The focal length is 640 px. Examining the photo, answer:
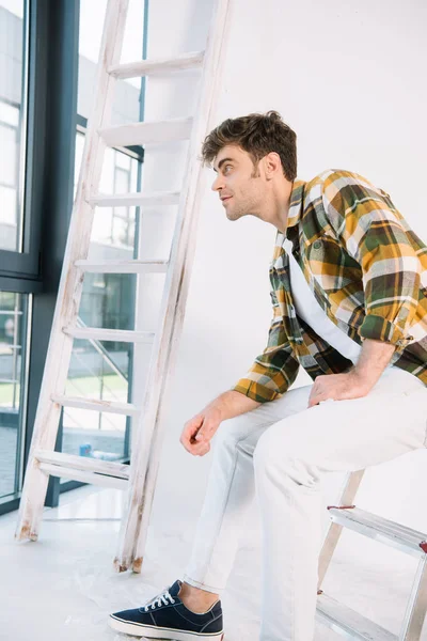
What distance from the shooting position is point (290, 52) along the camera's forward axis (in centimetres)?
242

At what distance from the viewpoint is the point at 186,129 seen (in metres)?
2.28

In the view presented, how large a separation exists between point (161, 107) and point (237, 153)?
113 cm

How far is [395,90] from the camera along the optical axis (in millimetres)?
2248

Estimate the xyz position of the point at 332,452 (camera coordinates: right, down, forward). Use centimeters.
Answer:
(24, 27, 129)

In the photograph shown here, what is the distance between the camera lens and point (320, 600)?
4.96 feet

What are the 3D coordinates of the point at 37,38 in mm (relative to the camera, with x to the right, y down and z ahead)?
(-700, -1121, 2531)

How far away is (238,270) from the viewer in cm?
248

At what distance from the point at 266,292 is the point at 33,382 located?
1006 millimetres

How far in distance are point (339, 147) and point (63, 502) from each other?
1.81 meters

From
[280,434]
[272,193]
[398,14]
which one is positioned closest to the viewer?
[280,434]

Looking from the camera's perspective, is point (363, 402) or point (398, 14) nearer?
point (363, 402)

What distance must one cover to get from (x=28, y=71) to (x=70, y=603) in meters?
1.98

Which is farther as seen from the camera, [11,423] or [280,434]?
[11,423]

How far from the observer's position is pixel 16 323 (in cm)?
258

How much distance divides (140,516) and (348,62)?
1.76 metres

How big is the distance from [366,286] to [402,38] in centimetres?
134

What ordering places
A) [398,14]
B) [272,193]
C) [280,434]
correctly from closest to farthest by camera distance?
1. [280,434]
2. [272,193]
3. [398,14]

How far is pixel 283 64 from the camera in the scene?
243 centimetres

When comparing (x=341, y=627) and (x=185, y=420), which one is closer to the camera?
(x=341, y=627)

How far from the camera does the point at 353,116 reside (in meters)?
2.31

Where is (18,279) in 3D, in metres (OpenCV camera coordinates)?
(-0.75, -0.16, 2.44)

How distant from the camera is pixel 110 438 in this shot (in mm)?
3576
